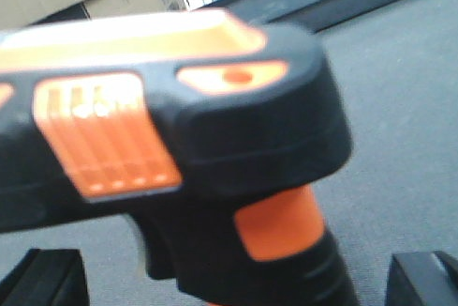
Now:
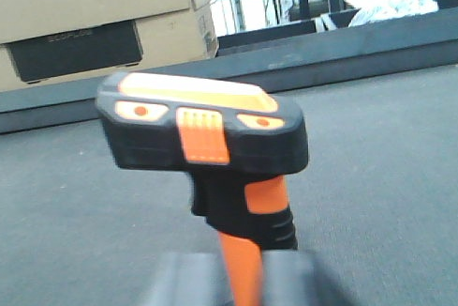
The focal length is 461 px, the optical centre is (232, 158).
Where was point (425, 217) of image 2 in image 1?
out of view
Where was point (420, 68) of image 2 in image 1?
out of view
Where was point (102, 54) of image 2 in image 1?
hidden
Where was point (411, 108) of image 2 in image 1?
[433, 35]
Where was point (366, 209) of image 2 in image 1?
[415, 179]
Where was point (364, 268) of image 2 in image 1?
hidden
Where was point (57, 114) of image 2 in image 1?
hidden
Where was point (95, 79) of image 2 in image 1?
hidden
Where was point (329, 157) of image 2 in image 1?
hidden
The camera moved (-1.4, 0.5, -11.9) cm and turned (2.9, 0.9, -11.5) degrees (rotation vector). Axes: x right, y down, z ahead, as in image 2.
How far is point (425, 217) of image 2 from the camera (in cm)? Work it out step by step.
In image 1: out of view, so can't triangulate
Estimated depth ≈ 39.9 cm
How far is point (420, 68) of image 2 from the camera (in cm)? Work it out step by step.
In image 1: out of view, so can't triangulate
Estimated depth ≈ 78.6 cm
